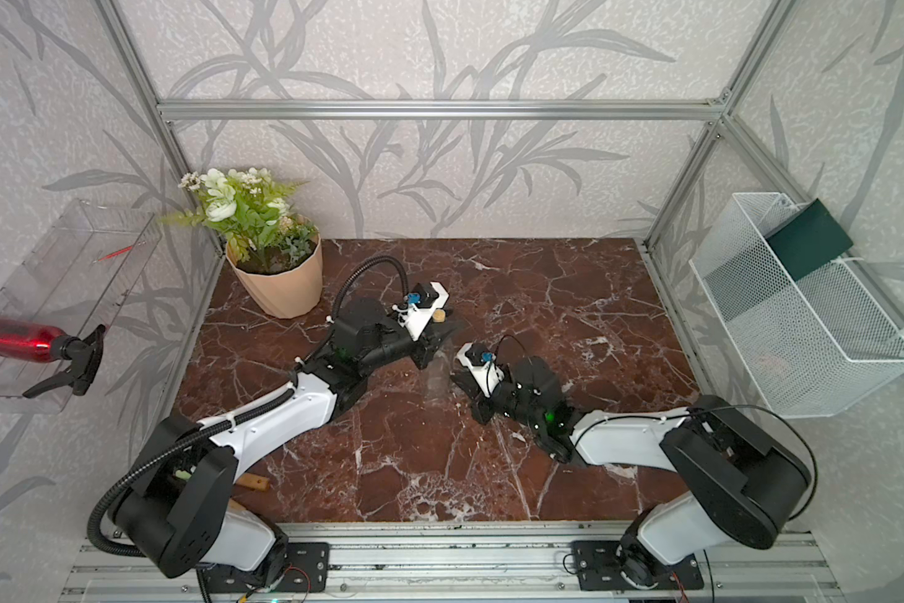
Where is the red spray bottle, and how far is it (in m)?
(17, 339), 0.558 m
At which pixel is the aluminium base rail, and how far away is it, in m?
(346, 562), 0.766 m
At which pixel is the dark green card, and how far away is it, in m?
(811, 238), 0.743 m
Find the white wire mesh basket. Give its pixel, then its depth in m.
(827, 347), 0.610 m
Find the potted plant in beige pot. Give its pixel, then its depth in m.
(275, 256), 1.037 m
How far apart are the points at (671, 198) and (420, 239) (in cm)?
64.4
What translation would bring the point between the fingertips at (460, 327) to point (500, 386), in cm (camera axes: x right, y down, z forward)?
6.8, 10.1, 0.3
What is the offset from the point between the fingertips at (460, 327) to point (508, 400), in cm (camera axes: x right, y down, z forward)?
7.8, 11.9, -1.9
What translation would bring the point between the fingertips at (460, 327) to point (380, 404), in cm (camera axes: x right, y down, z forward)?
-15.0, 17.5, 16.3
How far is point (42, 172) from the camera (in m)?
0.696
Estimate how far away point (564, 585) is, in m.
0.735
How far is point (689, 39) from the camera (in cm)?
87.6
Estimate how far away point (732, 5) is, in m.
0.832
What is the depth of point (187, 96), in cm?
95.3
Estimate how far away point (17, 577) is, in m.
0.655
